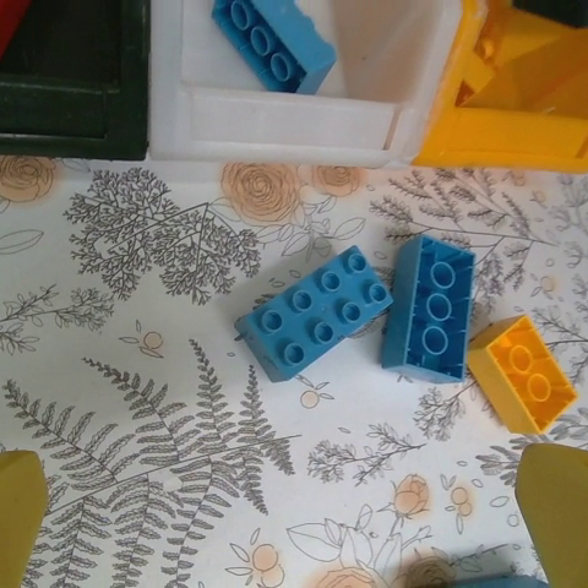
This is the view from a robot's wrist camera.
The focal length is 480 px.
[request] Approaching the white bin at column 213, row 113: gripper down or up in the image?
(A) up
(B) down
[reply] (A)
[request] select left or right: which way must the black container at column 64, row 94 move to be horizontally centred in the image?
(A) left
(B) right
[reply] (B)
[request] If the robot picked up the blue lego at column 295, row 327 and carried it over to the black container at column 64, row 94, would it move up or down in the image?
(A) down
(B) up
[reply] (B)
